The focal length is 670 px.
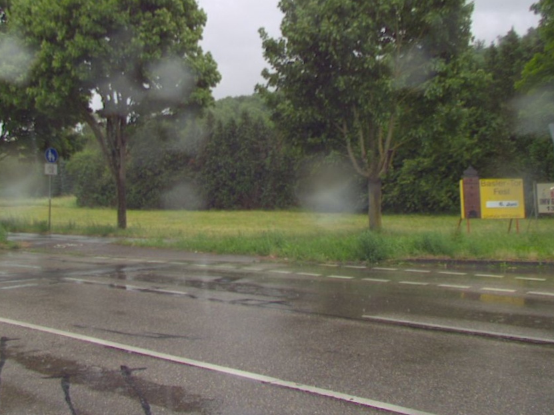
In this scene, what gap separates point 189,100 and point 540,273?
12.6m

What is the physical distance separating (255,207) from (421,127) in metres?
36.6

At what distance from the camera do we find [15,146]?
95.8 feet

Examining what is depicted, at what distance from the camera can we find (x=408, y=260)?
1558cm

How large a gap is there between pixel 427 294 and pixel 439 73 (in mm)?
8097

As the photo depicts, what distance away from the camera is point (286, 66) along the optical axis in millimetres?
21502

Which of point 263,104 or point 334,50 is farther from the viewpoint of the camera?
point 263,104

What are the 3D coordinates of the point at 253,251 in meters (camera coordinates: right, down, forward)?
(-0.64, 1.10, 17.23)

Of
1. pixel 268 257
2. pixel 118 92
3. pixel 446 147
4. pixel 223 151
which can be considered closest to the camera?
pixel 268 257

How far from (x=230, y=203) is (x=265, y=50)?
37774mm

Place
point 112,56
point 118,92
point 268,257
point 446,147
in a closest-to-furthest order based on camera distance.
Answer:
point 268,257 < point 112,56 < point 446,147 < point 118,92

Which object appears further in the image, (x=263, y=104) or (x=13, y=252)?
(x=263, y=104)

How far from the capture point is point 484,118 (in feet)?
153

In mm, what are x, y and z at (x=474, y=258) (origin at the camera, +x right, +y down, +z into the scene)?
(4286, 1088, 15551)

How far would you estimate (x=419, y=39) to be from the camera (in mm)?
20917

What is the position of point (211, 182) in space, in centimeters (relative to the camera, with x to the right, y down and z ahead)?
(-609, -216, 6037)

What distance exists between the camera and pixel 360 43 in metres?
20.0

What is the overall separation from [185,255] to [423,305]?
20.0ft

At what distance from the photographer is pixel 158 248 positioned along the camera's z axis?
18.7 m

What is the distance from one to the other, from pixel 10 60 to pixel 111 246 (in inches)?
308

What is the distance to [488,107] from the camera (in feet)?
154

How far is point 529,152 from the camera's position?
44.5m

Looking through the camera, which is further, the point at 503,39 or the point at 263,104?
the point at 503,39
